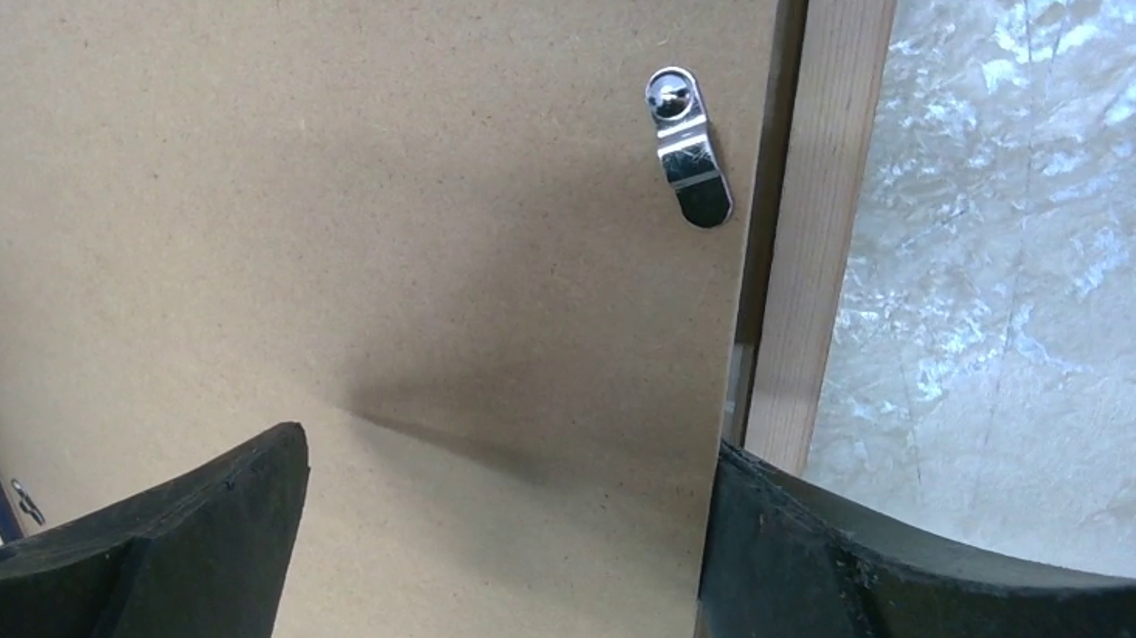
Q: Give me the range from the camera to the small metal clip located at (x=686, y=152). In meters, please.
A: It's roughly 0.101m from the lens.
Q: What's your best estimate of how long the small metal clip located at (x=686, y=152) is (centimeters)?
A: About 2.5cm.
